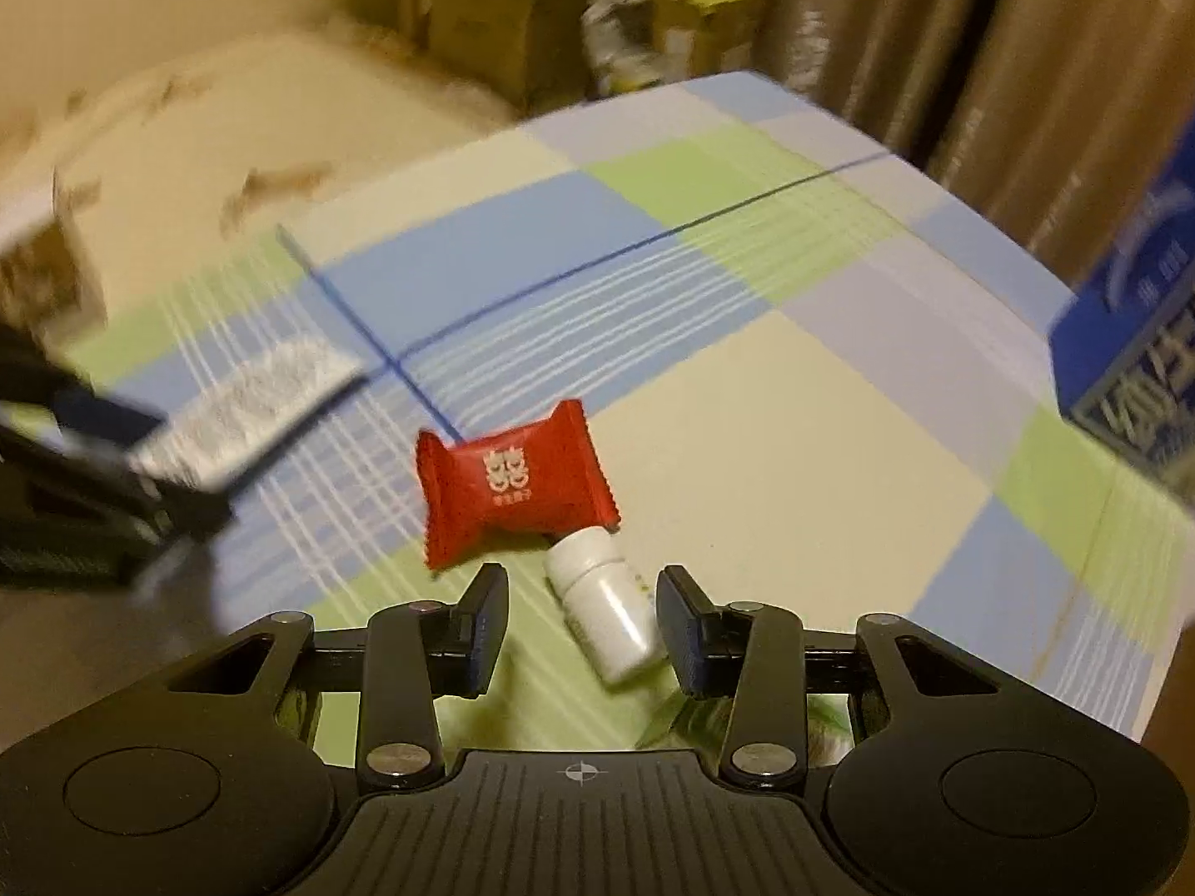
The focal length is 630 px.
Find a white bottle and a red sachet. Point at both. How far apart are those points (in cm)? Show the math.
White bottle: pixel (604, 604), depth ≈ 17.4 cm
Red sachet: pixel (512, 488), depth ≈ 19.5 cm
Offset across the image ≈ 4.2 cm
Depth offset = 19.5 - 17.4 = 2.1 cm
Distance = √(offset across the image² + depth offset²) = √(4.2² + 2.1²) = 4.7 cm
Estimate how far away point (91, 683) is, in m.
0.146
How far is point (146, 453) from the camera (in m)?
0.188
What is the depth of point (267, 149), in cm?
83.5
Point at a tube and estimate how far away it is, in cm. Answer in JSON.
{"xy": [250, 405], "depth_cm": 21.4}
